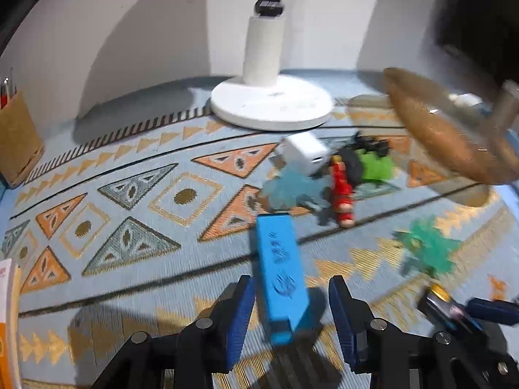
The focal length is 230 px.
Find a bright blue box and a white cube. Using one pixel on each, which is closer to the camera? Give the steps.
Bright blue box: pixel (279, 272), depth ≈ 12.5 cm
White cube: pixel (305, 151), depth ≈ 16.9 cm
Depths: 12.5 < 16.9
Answer: bright blue box
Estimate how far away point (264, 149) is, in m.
0.205
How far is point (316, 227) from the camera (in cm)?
16.1
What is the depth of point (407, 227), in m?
0.175
